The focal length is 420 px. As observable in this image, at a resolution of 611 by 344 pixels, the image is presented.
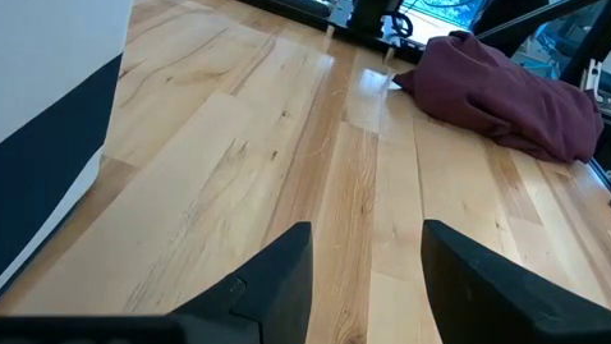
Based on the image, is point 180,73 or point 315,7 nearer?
point 180,73

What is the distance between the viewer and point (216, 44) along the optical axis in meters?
0.52

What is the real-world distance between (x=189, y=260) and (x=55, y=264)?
69 mm

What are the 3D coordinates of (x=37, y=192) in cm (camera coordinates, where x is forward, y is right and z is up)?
(19.7, -12.2, -0.9)

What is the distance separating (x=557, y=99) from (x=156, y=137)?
51.6 centimetres

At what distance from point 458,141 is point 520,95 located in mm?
110

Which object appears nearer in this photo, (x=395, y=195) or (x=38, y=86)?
(x=38, y=86)

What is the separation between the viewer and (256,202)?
1.021 ft

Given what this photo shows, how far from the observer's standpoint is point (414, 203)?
0.37 metres

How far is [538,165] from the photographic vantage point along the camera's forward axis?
51.5cm

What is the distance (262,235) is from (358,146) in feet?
0.57

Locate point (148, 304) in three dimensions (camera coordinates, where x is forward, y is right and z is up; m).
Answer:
(0.225, -0.083, -0.070)

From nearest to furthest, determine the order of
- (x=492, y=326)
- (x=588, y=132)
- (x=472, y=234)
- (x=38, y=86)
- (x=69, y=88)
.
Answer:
(x=492, y=326) < (x=38, y=86) < (x=69, y=88) < (x=472, y=234) < (x=588, y=132)

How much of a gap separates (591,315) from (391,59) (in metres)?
0.67

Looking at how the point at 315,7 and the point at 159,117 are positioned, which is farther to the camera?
the point at 315,7

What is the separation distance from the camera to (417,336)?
25.3cm

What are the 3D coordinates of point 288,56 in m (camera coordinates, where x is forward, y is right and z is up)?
(0.560, -0.022, 0.156)

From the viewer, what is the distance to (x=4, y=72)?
13.8cm

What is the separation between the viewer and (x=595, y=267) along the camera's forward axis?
365 mm

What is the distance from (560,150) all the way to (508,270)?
549mm

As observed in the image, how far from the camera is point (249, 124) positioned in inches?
15.62

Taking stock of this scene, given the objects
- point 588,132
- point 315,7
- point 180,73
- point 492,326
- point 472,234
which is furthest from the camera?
point 315,7

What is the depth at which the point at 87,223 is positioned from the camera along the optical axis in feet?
0.84
